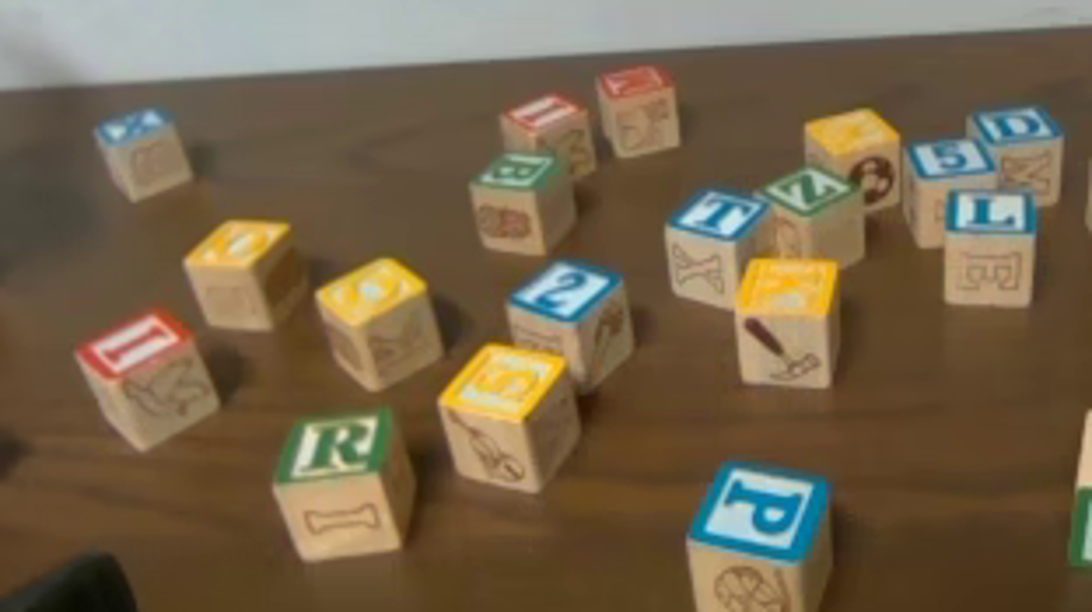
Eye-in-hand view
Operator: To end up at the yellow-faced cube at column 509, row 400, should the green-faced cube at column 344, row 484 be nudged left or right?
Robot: Right.
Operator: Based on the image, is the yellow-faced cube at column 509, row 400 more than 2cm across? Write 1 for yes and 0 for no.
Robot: 1
